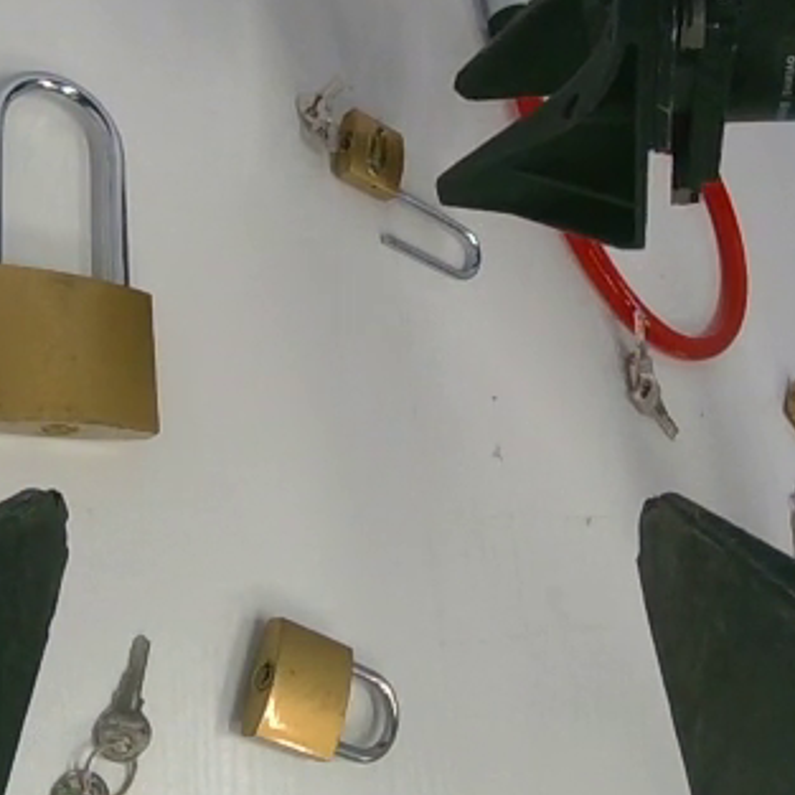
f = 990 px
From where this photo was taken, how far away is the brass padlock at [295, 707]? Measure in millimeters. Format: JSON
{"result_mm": 300}
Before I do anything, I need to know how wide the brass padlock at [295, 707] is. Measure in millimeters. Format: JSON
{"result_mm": 35}
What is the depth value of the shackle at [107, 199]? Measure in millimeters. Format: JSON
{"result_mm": 314}
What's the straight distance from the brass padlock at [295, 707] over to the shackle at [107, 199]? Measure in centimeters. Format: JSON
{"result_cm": 16.9}
